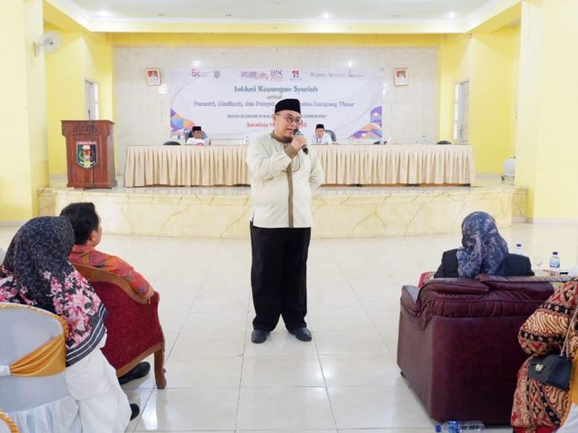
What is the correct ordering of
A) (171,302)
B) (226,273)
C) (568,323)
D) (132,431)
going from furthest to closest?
1. (226,273)
2. (171,302)
3. (132,431)
4. (568,323)

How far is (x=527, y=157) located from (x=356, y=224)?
3.08 m

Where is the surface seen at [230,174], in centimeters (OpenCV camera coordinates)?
(-87, -63, 847)

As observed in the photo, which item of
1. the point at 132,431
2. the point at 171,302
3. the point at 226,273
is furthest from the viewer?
the point at 226,273

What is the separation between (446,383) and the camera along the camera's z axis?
2381 mm

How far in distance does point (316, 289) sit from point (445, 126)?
8.60m

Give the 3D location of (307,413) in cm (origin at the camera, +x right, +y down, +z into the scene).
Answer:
(8, 89, 261)

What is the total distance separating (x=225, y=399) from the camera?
275 cm

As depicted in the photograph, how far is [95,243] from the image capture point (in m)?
2.55

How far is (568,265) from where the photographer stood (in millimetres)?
5676

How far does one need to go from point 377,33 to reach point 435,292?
10.1 meters

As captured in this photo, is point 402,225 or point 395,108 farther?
point 395,108

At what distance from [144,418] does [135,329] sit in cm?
39

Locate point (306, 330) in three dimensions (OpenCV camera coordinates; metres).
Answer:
(0.11, 0.71, 3.58)

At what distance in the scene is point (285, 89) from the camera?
40.2ft

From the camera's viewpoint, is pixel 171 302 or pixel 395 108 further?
pixel 395 108

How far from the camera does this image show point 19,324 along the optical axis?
5.73ft

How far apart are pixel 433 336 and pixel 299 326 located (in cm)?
135

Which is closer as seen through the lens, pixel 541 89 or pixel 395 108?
pixel 541 89

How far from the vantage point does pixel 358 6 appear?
9.98m

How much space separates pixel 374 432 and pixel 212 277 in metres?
2.97

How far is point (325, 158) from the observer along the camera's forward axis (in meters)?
8.41

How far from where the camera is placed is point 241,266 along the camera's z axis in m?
5.66
